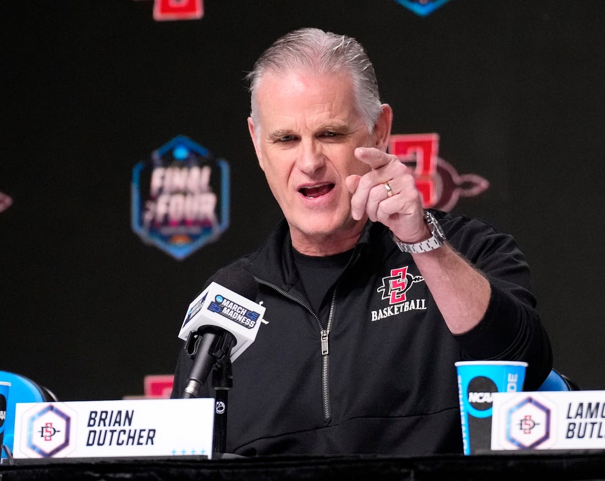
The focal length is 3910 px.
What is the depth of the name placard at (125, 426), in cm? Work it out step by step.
Edge pixels: (13, 429), (212, 428)
Real size across the view ≈ 24.4 cm
Apparent size = √((212 - 13)² + (429 - 428)²) = 199 px
Distance = focal length · real size / apparent size = 3910 · 24.4 / 199 = 479.4 cm
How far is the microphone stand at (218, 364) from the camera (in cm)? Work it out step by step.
Edge pixels: (224, 330), (214, 455)
Real size across the view ≈ 15.9 cm
Apparent size = √((224 - 214)² + (455 - 330)²) = 125 px
Distance = focal length · real size / apparent size = 3910 · 15.9 / 125 = 497.4 cm
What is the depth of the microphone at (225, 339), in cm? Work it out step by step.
Edge pixels: (242, 269), (193, 398)
Real size across the view ≈ 17.5 cm
Apparent size = √((242 - 193)² + (398 - 269)²) = 138 px
Distance = focal length · real size / apparent size = 3910 · 17.5 / 138 = 495.8 cm
